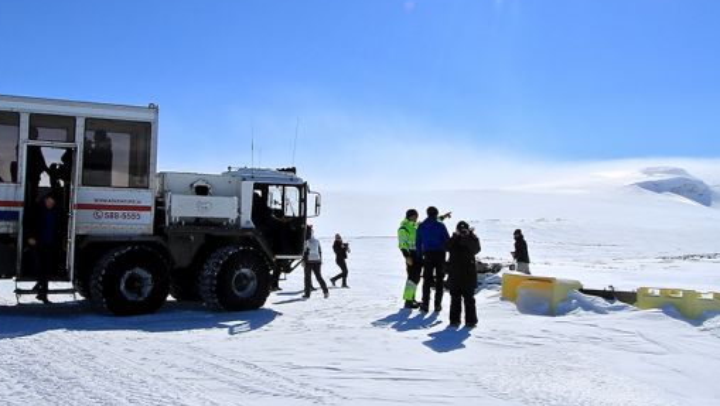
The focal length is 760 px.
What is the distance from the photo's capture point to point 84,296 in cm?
1158

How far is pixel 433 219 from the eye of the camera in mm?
11990

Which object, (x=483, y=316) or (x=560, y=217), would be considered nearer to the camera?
(x=483, y=316)

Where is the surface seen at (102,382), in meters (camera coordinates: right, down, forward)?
(-2.18, 1.52, 6.38)

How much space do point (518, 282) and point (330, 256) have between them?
66.9 feet

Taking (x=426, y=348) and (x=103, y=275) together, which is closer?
(x=426, y=348)

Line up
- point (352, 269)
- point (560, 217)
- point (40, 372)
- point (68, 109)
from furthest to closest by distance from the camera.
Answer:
point (560, 217) → point (352, 269) → point (68, 109) → point (40, 372)

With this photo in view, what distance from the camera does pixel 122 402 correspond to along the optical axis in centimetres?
567

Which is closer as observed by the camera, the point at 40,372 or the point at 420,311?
the point at 40,372

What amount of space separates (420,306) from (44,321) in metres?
5.79

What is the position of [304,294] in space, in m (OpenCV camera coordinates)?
(-1.07, 1.76, 14.59)

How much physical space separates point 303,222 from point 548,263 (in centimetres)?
1598

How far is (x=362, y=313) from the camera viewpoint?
12048 millimetres

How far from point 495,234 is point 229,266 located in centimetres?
3244

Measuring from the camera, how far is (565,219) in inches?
2041

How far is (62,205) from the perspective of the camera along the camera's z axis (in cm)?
1094

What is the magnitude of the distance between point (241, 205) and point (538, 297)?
4.97 m

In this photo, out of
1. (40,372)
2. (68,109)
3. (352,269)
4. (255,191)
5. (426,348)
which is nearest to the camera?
(40,372)

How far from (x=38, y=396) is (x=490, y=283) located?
10795 mm

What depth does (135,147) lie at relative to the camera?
450 inches

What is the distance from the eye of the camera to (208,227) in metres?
12.3

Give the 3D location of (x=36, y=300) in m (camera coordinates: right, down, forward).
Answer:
(-5.56, 1.68, 12.85)

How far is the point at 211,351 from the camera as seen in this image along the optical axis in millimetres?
8265
